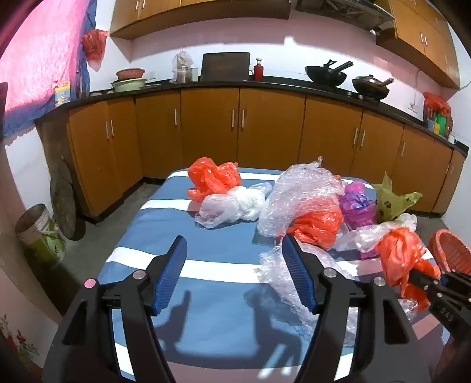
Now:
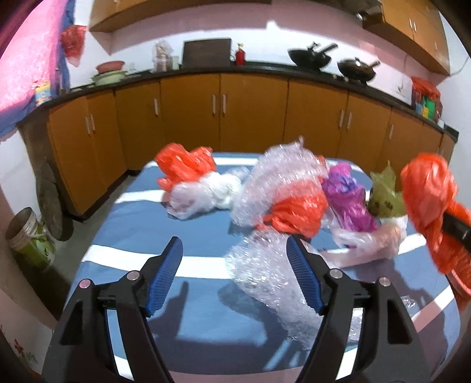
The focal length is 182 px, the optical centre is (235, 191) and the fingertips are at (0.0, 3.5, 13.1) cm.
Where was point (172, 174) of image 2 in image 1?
[202, 185]
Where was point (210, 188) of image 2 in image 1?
[237, 200]
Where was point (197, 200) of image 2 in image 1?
[224, 211]
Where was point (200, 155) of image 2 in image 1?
[228, 170]
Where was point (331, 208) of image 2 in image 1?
[345, 223]
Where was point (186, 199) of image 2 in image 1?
[215, 210]
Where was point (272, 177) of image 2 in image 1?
[296, 193]
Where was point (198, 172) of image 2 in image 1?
[227, 185]
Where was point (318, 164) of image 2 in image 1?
[335, 182]
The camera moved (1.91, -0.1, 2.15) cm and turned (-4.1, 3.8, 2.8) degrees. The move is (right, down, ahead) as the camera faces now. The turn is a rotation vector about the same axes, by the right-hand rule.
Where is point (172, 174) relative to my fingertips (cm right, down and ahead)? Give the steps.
In image 1: (202, 185)
Lens distortion: too large to triangulate
Estimated depth: about 22.4 cm
Right of the camera: about -8.2 cm
Down from the camera: about -2.2 cm
Offset = (right, down, depth) - fingertips = (-8.2, -2.2, 22.4) - (0.0, 3.5, 13.1) = (-8.2, -5.7, 9.3) cm
Would closing now pinch that exact spot? no
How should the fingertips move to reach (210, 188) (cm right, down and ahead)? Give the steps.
In image 1: (237, 200)
Lens distortion: small
Without the rotation = (237, 200) rotated by (4.1, -3.8, -2.8) degrees = (225, 187)
Parallax in x = 225 - 210 = 15 px
Pixels from centre = 225 - 235 = -10 px
Depth = (focal length * move right - pixels from centre * move ahead) / parallax = (182 * 1.91 - (-10) * 2.15) / 15 = (347.62 - (-21.5)) / 15 = 369.12 / 15 = 24.6 cm
Right of the camera = (x - centre x) * depth / focal length = (210 - 235) * 24.6 / 182 = -3.4 cm
Down from the camera = (y - centre y) * depth / focal length = (188 - 191) * 24.6 / 182 = -0.4 cm
Offset = (right, down, depth) - fingertips = (-3.4, -0.4, 24.6) - (0.0, 3.5, 13.1) = (-3.4, -3.9, 11.5) cm
Would closing now pinch that exact spot? no
